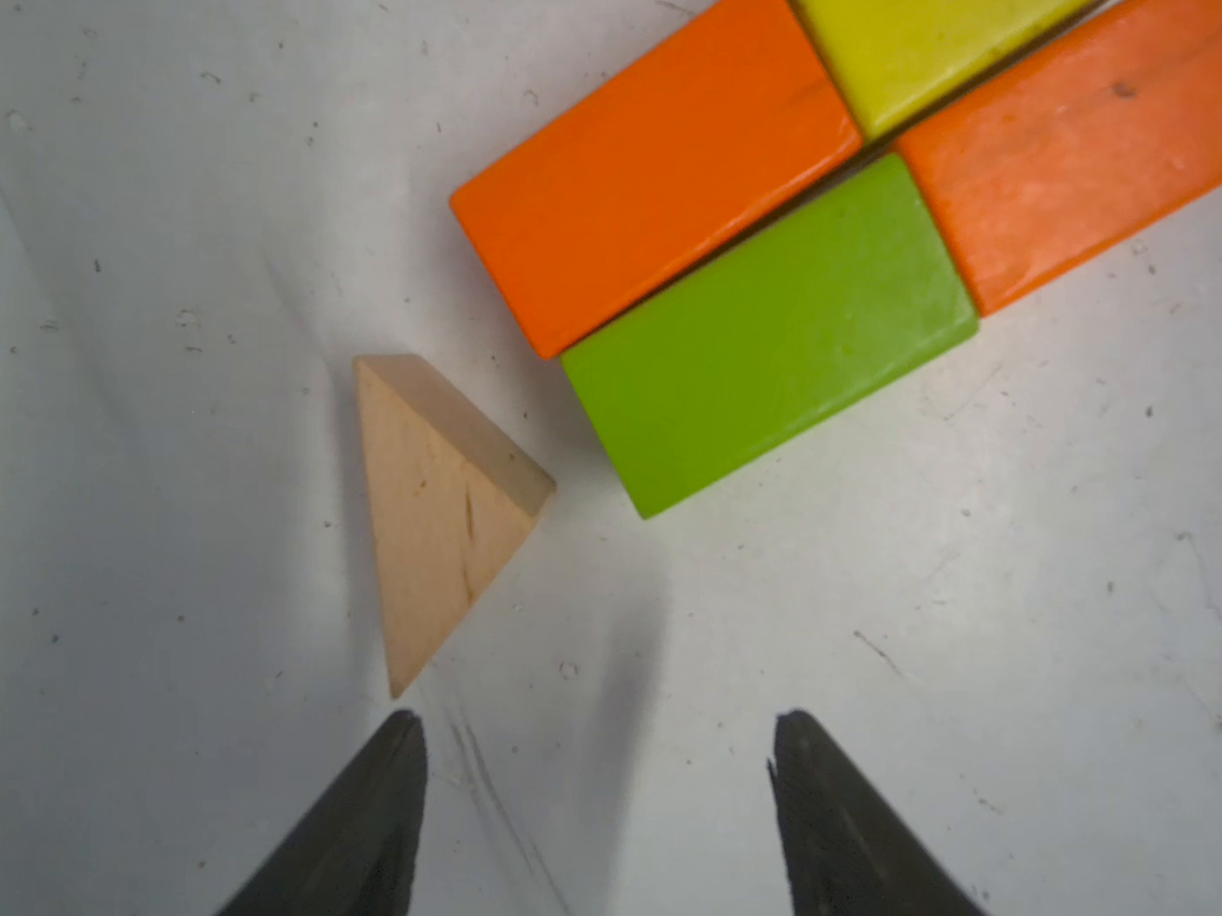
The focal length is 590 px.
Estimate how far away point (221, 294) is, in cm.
12.9
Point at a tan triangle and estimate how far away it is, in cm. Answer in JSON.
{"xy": [460, 494], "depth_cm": 9.9}
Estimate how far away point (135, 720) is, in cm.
14.0
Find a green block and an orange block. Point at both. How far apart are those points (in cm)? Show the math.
Green block: at (820, 309), depth ≈ 9.2 cm
Orange block: at (720, 122), depth ≈ 9.0 cm
Difference across the image ≈ 3.1 cm
Depth difference = 9.2 - 9.0 = 0.2 cm
Distance = √(difference across the image² + depth difference²) = √(3.1² + 0.2²) = 3.1 cm
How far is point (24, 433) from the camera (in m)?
0.14
